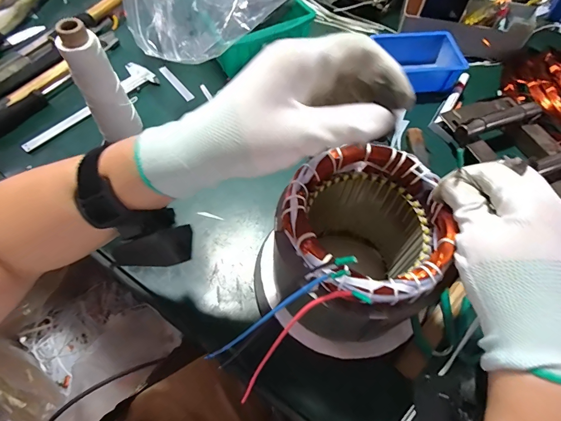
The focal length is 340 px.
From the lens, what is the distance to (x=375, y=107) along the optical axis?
0.209 metres

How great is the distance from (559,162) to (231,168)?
48.9 cm

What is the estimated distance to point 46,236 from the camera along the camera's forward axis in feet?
0.868

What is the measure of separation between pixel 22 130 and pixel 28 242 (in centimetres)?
36.7

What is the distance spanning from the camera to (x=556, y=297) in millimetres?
204

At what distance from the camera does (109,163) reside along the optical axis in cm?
24.1

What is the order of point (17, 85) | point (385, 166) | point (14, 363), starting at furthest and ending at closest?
point (14, 363)
point (17, 85)
point (385, 166)

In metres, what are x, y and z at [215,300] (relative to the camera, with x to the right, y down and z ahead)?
(-0.077, 0.107, 0.411)

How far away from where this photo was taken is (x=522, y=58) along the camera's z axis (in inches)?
25.22

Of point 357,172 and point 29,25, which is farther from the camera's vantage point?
point 29,25

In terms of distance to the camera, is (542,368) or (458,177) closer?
(542,368)

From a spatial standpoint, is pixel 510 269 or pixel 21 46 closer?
pixel 510 269

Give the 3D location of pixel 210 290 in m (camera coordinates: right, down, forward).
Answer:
(-0.085, 0.097, 0.416)

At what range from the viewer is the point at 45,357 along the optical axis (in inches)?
32.45

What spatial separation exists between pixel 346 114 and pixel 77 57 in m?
0.362

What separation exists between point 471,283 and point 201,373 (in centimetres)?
48.9

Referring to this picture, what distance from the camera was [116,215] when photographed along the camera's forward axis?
25.4 cm

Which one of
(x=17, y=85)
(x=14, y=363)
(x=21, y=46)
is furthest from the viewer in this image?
(x=14, y=363)

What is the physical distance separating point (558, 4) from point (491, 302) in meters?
0.809

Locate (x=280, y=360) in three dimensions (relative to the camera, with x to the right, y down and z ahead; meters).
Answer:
(0.000, 0.164, 0.376)

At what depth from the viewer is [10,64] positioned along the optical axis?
0.597 m

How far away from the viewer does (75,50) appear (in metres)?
0.396

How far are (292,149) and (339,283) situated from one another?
0.103 m
